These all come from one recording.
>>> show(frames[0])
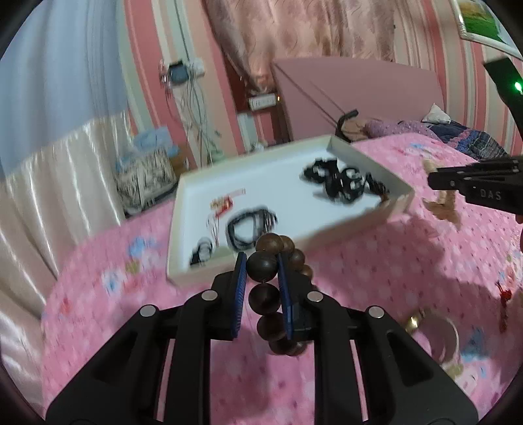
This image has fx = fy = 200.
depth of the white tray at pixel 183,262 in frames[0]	24.1 cm
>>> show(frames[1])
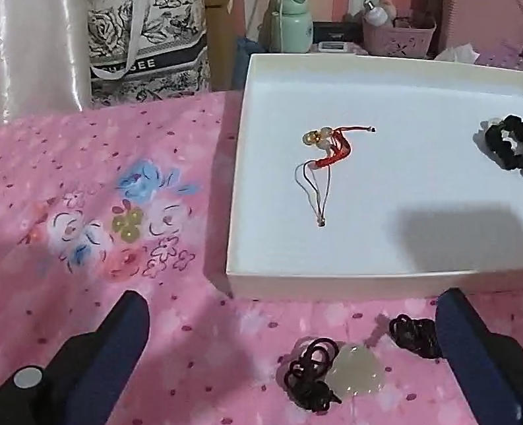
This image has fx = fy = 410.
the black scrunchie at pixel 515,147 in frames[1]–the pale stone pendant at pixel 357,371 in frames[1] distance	26.8 cm
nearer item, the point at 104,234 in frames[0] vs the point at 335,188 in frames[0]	The point at 335,188 in frames[0]
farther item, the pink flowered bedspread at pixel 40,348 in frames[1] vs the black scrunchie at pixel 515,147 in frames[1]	The black scrunchie
